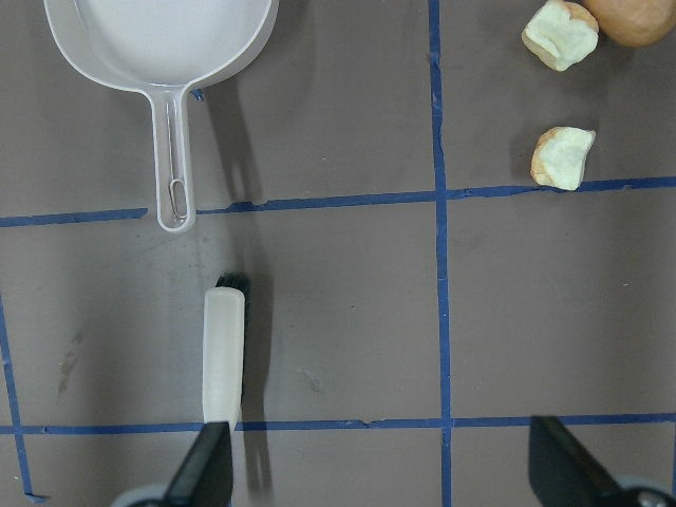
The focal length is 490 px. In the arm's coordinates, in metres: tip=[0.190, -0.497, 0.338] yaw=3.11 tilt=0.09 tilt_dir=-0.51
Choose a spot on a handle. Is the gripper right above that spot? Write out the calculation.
Handle: pixel (172, 168)
Spot straight below the gripper: (380, 286)
Offset right in the image ≈ -0.178 m
Offset up in the image ≈ 0.116 m
Image right, in the arm's axes = (cos(yaw), sin(yaw)) = (cos(3.11), sin(3.11)) = (-1.000, 0.032)
Image up, in the arm's axes = (-sin(yaw), cos(yaw)) = (-0.032, -1.000)
Move = offset right · image right + offset up · image up = -0.178 · (-1.000, 0.032) + 0.116 · (-0.032, -1.000) = (0.174, -0.122) m
Target = tip + move = (0.190, -0.497) + (0.174, -0.122) = (0.364, -0.619) m
Length of the move = √(0.174² + (-0.122)²) = 0.213 m
Lined up (within 0.02 m)? 0.213 ≥ 0.02, so no
